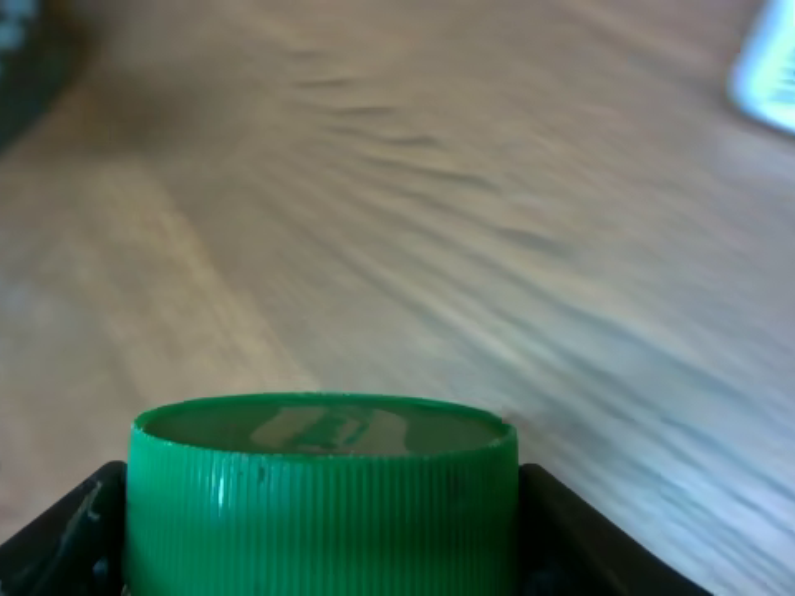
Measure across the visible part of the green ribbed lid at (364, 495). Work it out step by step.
Real size ≈ 5.8 cm
Edges: (128, 495), (515, 495)
Size in the image = 515 - 128 = 387 px
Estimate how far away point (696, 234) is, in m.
0.20
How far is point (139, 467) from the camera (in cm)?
7.9
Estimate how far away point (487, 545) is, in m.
0.07
